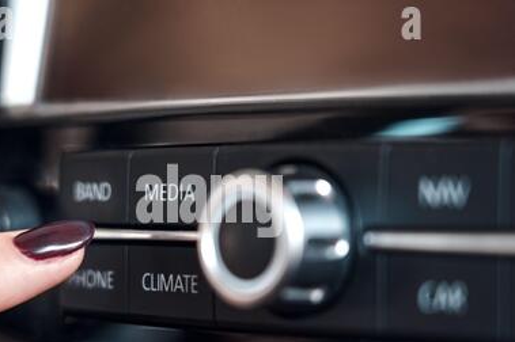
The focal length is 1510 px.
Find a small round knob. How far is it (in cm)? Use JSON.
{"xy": [276, 239], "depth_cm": 26.4}
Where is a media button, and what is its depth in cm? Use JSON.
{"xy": [170, 185], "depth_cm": 29.1}
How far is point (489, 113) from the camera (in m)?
0.260
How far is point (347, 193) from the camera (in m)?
0.270
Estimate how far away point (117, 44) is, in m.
0.306
